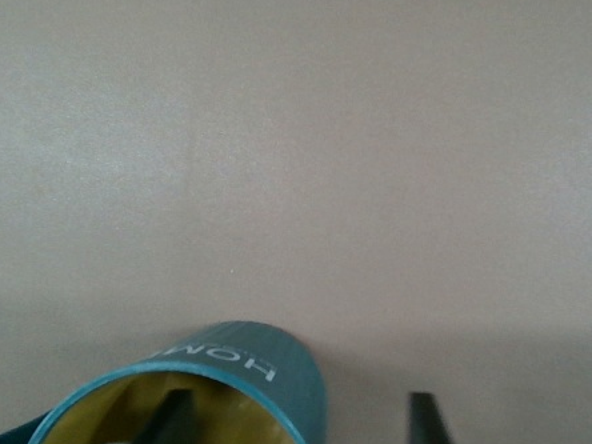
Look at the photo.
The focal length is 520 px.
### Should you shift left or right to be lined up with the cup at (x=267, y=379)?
left

